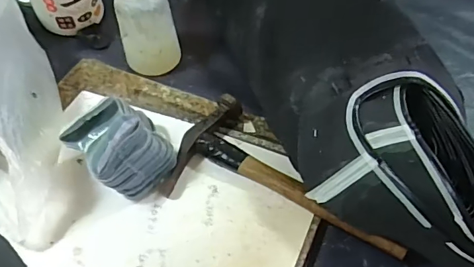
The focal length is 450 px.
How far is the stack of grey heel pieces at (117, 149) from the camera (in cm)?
41.6
